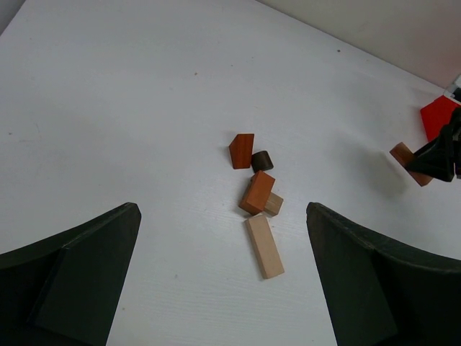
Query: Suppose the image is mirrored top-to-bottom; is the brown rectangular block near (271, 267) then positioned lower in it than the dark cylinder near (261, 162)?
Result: No.
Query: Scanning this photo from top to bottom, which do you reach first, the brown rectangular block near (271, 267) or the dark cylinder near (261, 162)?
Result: The dark cylinder.
